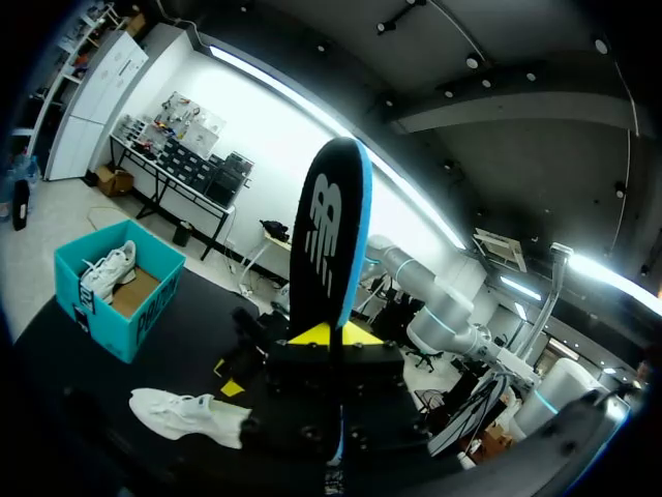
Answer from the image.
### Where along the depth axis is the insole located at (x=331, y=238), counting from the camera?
119 mm

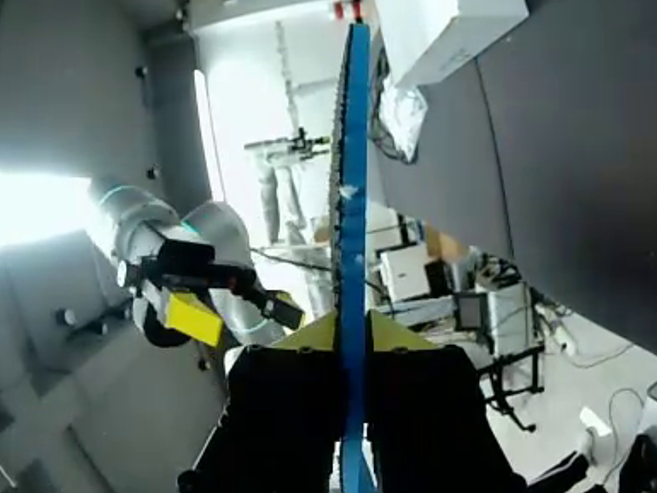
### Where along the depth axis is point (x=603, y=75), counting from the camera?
246 mm

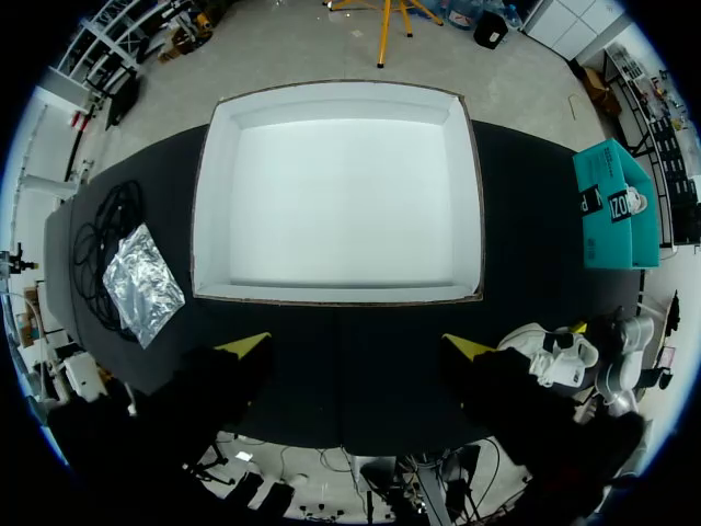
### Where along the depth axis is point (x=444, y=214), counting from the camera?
347 mm

